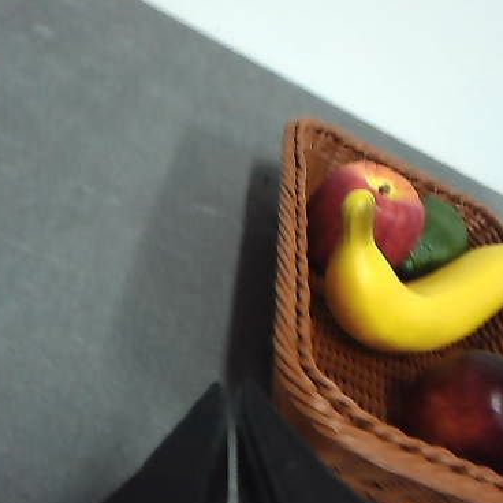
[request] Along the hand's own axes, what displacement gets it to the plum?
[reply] Right: 110mm, down: 92mm and forward: 131mm.
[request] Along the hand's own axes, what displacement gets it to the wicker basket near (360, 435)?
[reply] Right: 45mm, down: 70mm and forward: 82mm.
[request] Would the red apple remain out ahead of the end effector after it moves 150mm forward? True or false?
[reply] True.
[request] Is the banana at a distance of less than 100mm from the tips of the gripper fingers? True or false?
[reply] False.
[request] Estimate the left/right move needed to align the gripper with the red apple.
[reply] Right: 91mm.
